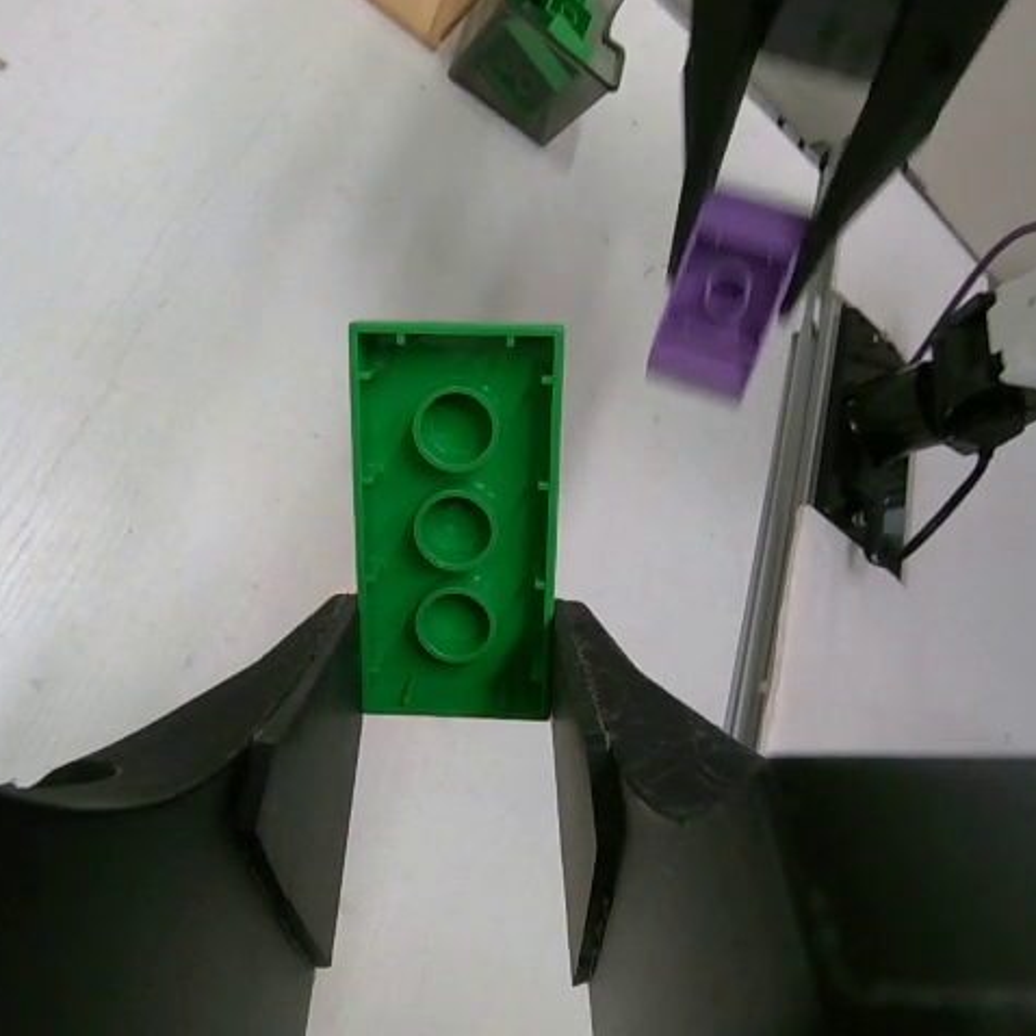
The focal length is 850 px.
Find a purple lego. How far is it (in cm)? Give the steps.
Position in the image: (744, 245)
Endpoints: (697, 384), (757, 203)
Size in the image = sqrt((757 - 697)**2 + (384 - 203)**2) = 191 px
Actual size ~ 5.6 cm
Distance = focal length * actual size / size in the image = 850 * 5.6 / 191 = 24.9 cm
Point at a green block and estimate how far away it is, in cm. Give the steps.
Position in the image: (454, 402)
Endpoints: (447, 713), (457, 326)
Size in the image = sqrt((457 - 447)**2 + (713 - 326)**2) = 387 px
Actual size ~ 6.5 cm
Distance = focal length * actual size / size in the image = 850 * 6.5 / 387 = 14.3 cm
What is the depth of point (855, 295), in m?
0.696
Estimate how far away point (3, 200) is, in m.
0.335
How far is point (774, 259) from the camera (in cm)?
24.8
